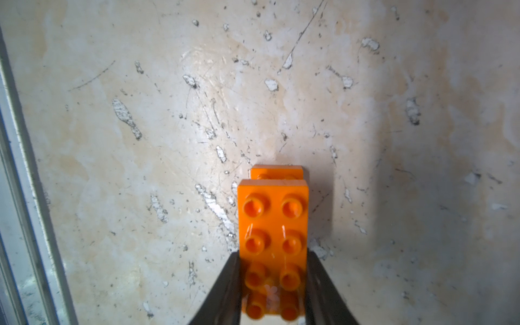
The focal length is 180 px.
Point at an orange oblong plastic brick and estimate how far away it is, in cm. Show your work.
Position in the image: (273, 201)
Edges: (239, 249), (306, 250)
Size in pixels = √((306 − 239)² + (250 − 249)²) = 67 px
Physical size ≈ 2.8 cm
Depth = focal length × physical size / size in pixels = 180 × 2.8 / 67 = 7.5 cm
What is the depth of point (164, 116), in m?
0.107
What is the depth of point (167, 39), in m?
0.099
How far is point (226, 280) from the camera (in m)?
0.067
